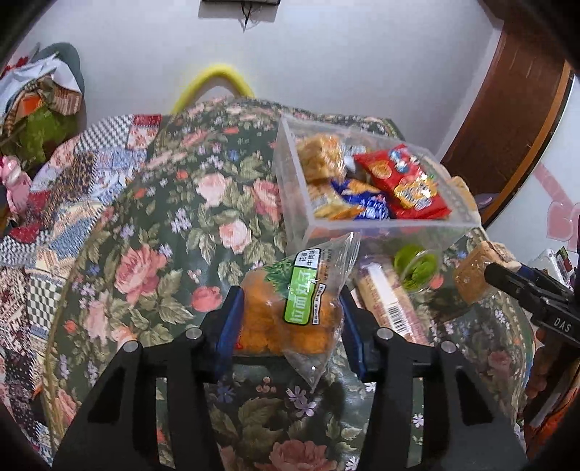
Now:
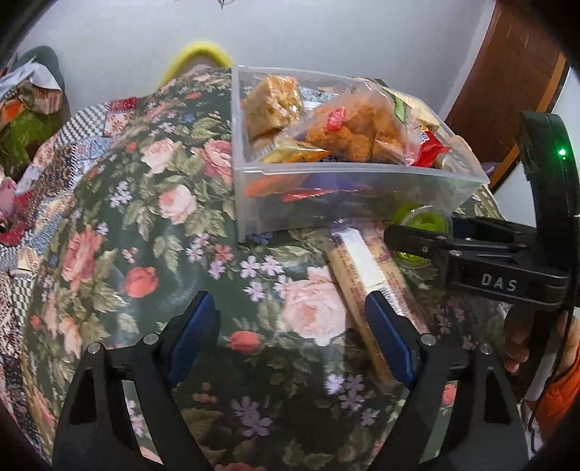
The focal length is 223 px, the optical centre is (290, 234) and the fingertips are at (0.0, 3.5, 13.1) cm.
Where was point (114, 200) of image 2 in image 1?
[175, 226]
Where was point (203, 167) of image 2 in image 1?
[254, 205]
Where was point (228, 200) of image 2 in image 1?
[277, 235]
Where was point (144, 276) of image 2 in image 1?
[209, 294]
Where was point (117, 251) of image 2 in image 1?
[183, 272]
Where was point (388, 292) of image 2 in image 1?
[398, 310]
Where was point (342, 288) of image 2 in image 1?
[366, 306]
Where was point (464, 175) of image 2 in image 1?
[459, 222]
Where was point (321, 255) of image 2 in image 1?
[351, 281]
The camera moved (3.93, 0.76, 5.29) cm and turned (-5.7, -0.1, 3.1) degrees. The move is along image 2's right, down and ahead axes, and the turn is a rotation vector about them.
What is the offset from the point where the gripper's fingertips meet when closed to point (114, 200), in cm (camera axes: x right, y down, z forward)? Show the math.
In image 1: (175, 226)
Lens distortion: too large to triangulate
Depth ≈ 15.3 cm
Right of the camera ≈ -15.9 cm
Down from the camera ≈ -3.0 cm
Offset = (right, down, depth) - fingertips = (-15.9, -3.0, 15.3) - (0.0, 3.5, 13.1) = (-15.9, -6.5, 2.2) cm
Would the fingertips close on that exact spot? no
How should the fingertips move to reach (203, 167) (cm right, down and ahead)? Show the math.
In image 1: (254, 205)
Lens distortion: too large to triangulate
Depth ≈ 19.0 cm
Right of the camera ≈ -8.2 cm
Down from the camera ≈ -6.2 cm
Offset = (right, down, depth) - fingertips = (-8.2, -6.2, 19.0) - (0.0, 3.5, 13.1) = (-8.2, -9.7, 5.9) cm
Would the fingertips close on that exact spot? no
